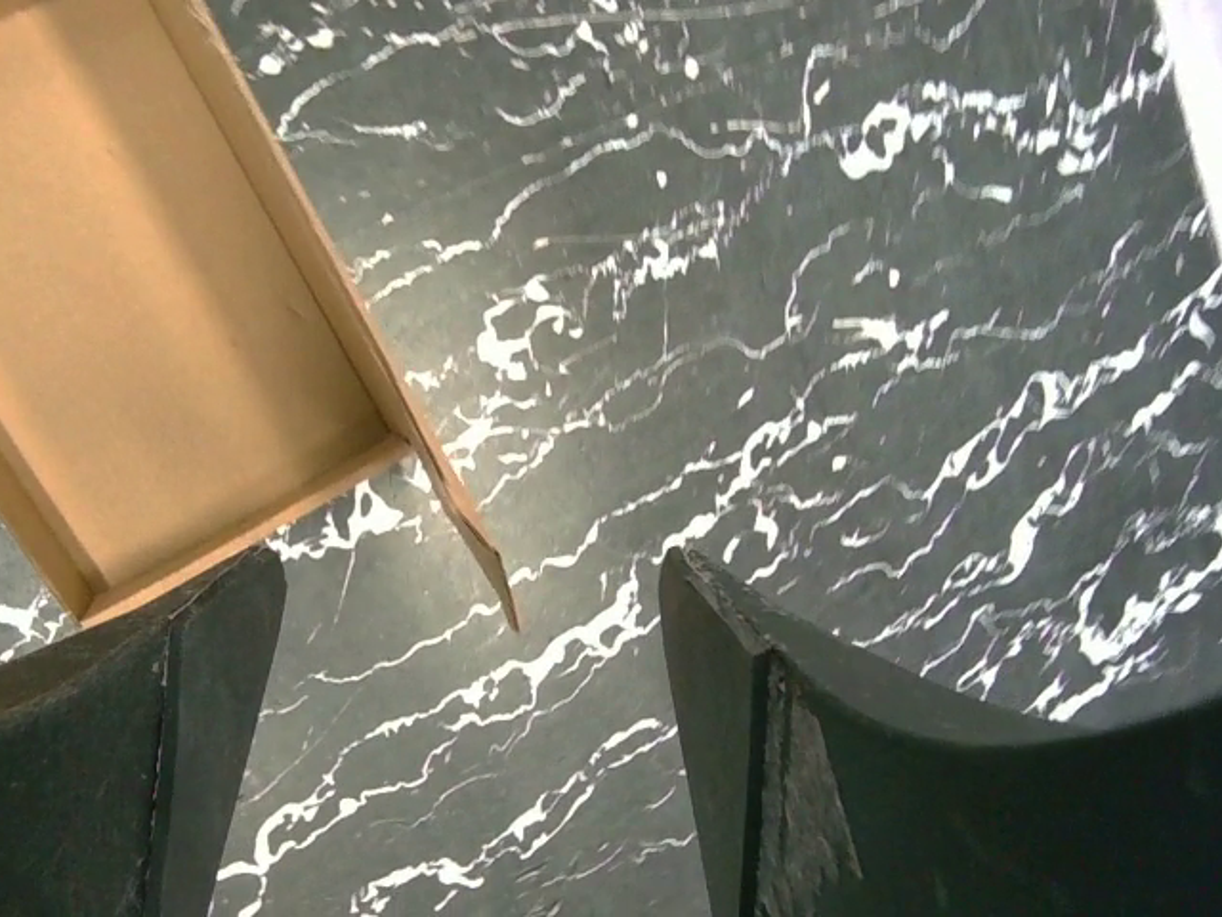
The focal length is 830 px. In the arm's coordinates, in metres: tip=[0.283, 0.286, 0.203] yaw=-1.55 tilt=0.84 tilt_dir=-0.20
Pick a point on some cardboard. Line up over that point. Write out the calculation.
Cardboard: at (21, 157)
Where the gripper would land: (369, 485)
Offset right in the image ≈ -0.120 m
Offset up in the image ≈ 0.119 m
Image right, in the arm's axes = (cos(yaw), sin(yaw)) = (cos(-1.55), sin(-1.55)) = (0.021, -1.000)
Image up, in the arm's axes = (-sin(yaw), cos(yaw)) = (1.000, 0.021)
Move = offset right · image right + offset up · image up = -0.120 · (0.021, -1.000) + 0.119 · (1.000, 0.021) = (0.116, 0.122) m
Goal = tip + move = (0.283, 0.286) + (0.116, 0.122) = (0.399, 0.408) m
Length of the move = √(0.116² + 0.122²) = 0.168 m
Lined up before moving (within 0.02 m)? 0.168 ≥ 0.02, so no
